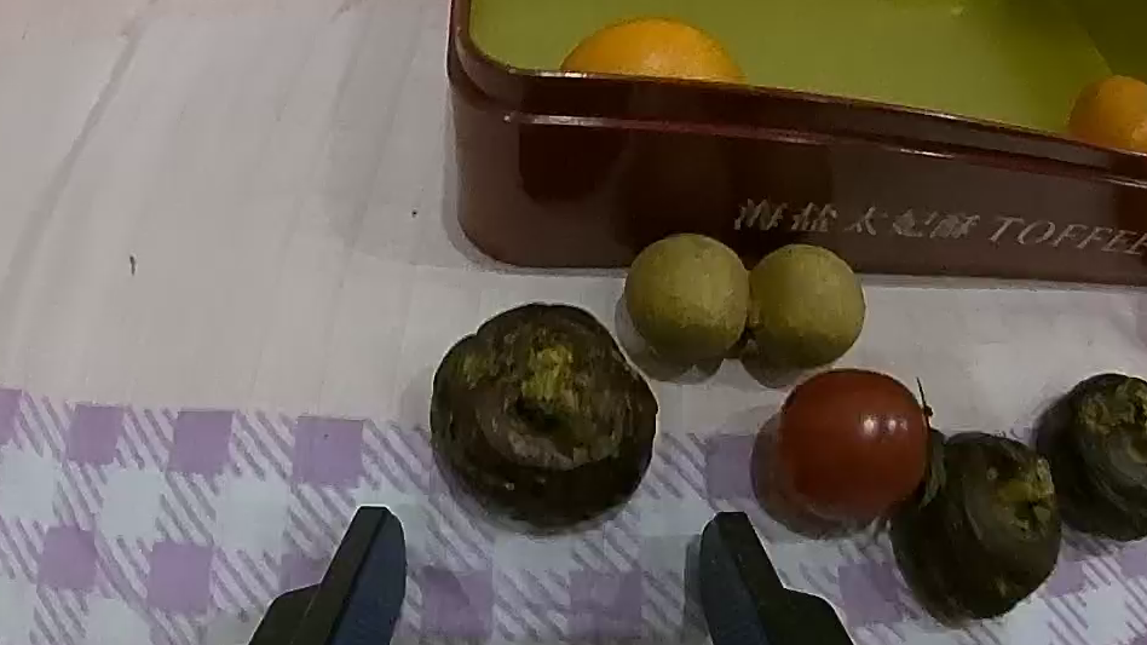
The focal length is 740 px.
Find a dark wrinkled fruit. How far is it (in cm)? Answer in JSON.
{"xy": [541, 412], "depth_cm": 11.5}
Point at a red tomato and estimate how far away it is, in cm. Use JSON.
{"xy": [849, 428], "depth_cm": 11.7}
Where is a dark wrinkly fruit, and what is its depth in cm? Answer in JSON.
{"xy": [978, 542], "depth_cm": 11.2}
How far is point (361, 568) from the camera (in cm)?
9.9
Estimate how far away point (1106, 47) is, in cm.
20.8
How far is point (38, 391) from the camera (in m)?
0.133
